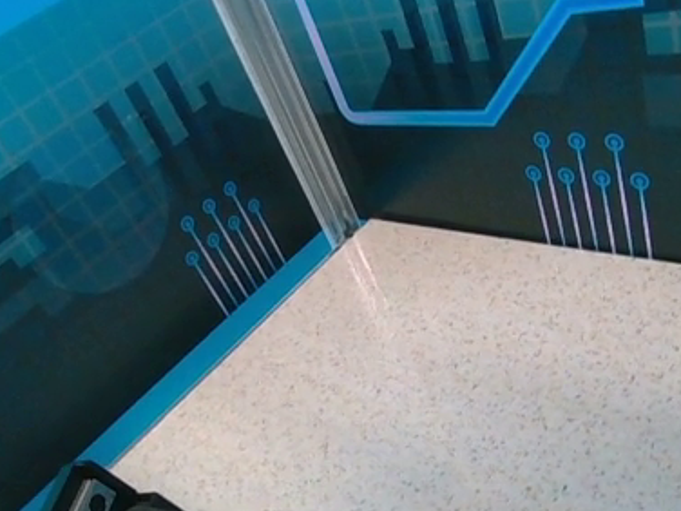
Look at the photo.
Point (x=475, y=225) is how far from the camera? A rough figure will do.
33 inches
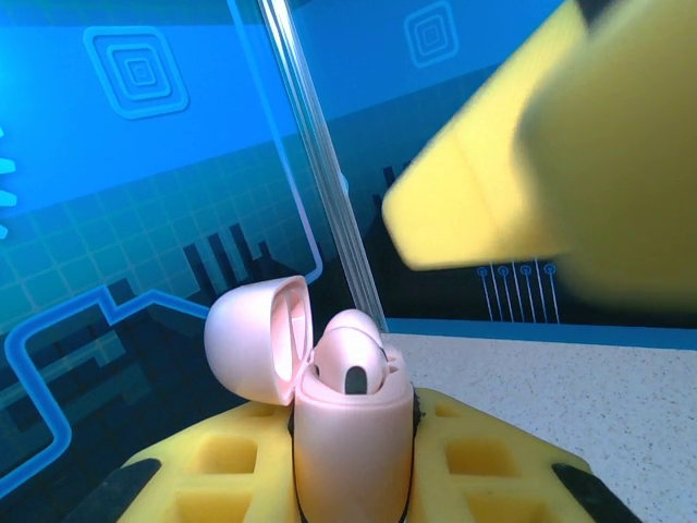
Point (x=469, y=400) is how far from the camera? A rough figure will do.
22 inches
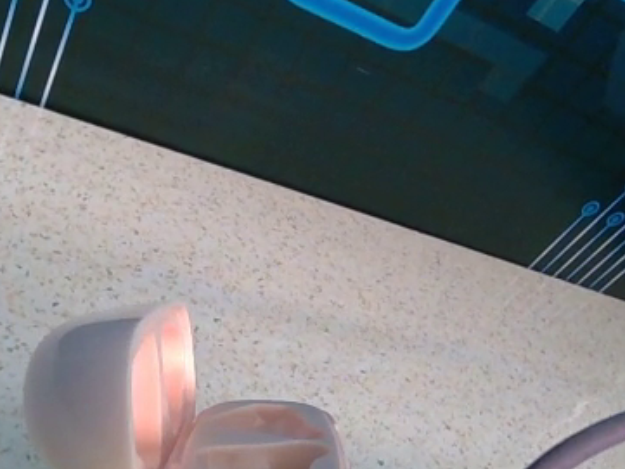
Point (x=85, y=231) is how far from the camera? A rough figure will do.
16 inches
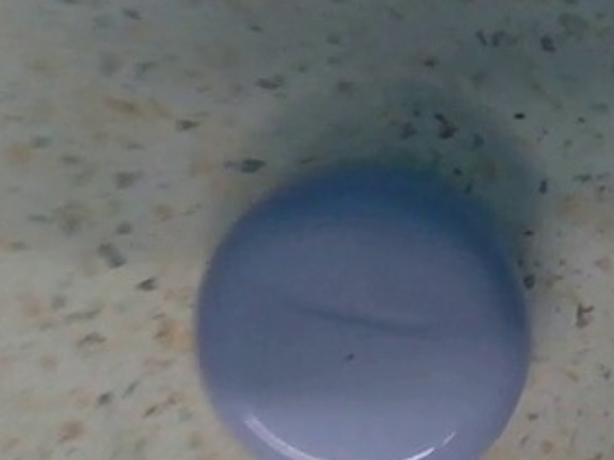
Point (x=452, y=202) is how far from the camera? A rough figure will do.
5 inches
